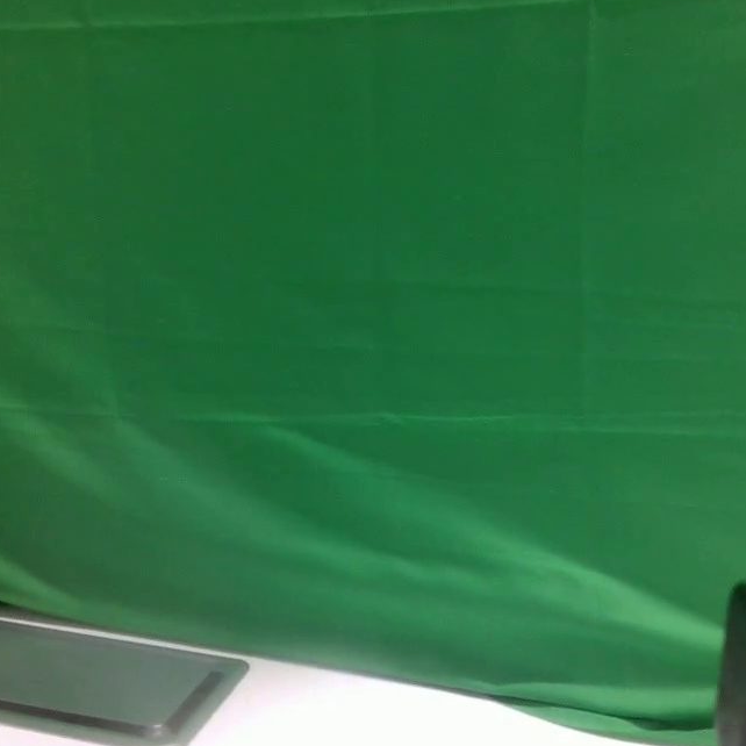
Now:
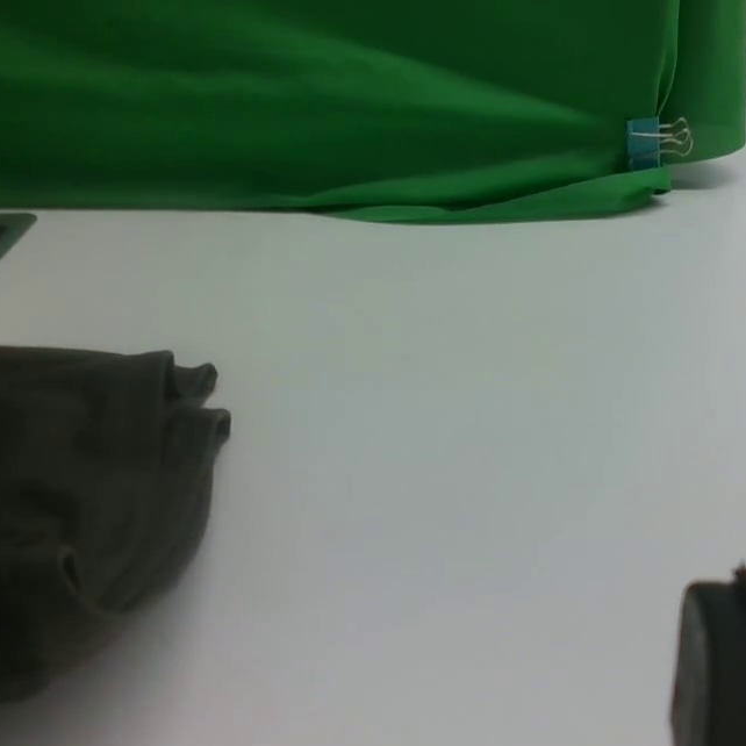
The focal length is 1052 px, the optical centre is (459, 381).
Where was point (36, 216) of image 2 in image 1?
[248, 664]
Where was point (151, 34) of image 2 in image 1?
[386, 523]
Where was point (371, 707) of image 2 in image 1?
out of view
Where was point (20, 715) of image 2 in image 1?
out of view
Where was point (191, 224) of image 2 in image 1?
[386, 700]
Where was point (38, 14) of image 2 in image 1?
[294, 493]
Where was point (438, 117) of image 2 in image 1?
[635, 635]
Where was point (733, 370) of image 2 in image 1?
out of view
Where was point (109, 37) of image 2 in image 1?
[349, 520]
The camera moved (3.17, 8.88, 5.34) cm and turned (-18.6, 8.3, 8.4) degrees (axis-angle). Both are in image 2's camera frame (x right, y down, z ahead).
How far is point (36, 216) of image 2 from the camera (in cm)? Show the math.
Match in image 1: (248, 664)
Lens distortion: small
Without the rotation = (248, 664) rotated by (18.6, -8.3, -8.4) degrees = (114, 359)
Parallax in y = 359 - 216 = 143 px
Pixels from centre = 359 - 381 = -22 px
Depth = (focal length * move down - pixels from centre * move ahead) / parallax = (1052 * 8.88 - (-22) * 5.34) / 143 = (9341.76 - (-117.48)) / 143 = 9459.24 / 143 = 66.1 cm
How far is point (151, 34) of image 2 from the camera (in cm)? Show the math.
Match in image 1: (386, 523)
Lens distortion: small
Without the rotation = (386, 523) rotated by (18.6, -8.3, -8.4) degrees = (225, 199)
Parallax in y = 199 - 34 = 165 px
Pixels from centre = 199 - 381 = -182 px
Depth = (focal length * move down - pixels from centre * move ahead) / parallax = (1052 * 8.88 - (-182) * 5.34) / 165 = (9341.76 - (-971.88)) / 165 = 10313.64 / 165 = 62.5 cm
